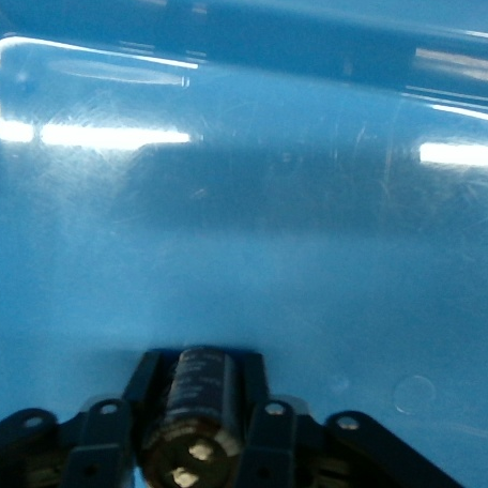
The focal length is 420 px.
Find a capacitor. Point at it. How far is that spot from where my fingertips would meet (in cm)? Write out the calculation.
Where the fingertips would meet: at (201, 392), depth ~ 16.4 cm
Capacitor: at (194, 442), depth ~ 11.6 cm
Forward = object depth - fingertip depth = 11.6 - 16.4 = -4.8 cm
Right of the fingertips ~ 0.1 cm
Down from the fingertips ~ -0.4 cm
Distance = sqrt(forward**2 + right**2 + down**2) = sqrt((-4.8)**2 + 0.1**2 + (-0.4)**2) = 4.8 cm
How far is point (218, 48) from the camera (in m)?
0.130
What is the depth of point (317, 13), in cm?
10.9
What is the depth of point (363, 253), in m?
0.151
